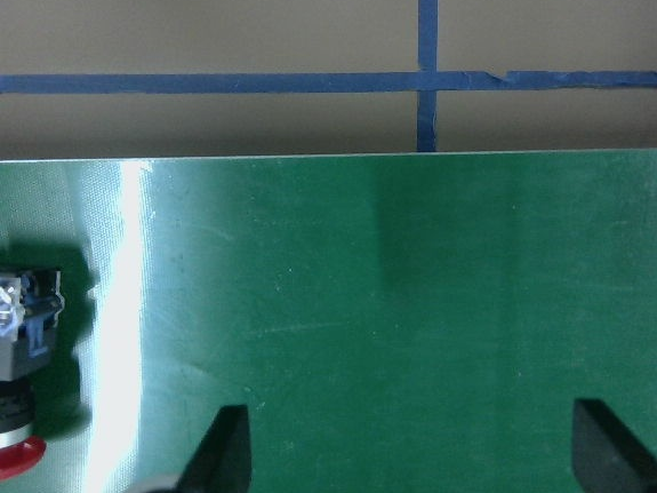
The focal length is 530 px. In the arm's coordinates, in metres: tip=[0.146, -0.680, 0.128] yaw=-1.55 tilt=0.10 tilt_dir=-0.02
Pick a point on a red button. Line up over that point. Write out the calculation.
Red button: pixel (18, 458)
Where the gripper would land: (396, 357)
Gap right in the image ≈ -0.156 m
Gap up in the image ≈ -0.036 m
Image right, in the arm's axes = (cos(yaw), sin(yaw)) = (cos(-1.55), sin(-1.55)) = (0.021, -1.000)
Image up, in the arm's axes = (-sin(yaw), cos(yaw)) = (1.000, 0.021)
Move = gap right × image right + gap up × image up = -0.156 × (0.021, -1.000) + (-0.036) × (1.000, 0.021) = (-0.039, 0.155) m
New position = tip + move = (0.146, -0.680) + (-0.039, 0.155) = (0.107, -0.525) m
Distance to move = √((-0.039)² + 0.155²) = 0.160 m
Lined up before the move (within 0.02 m)? 0.160 ≥ 0.02, so no
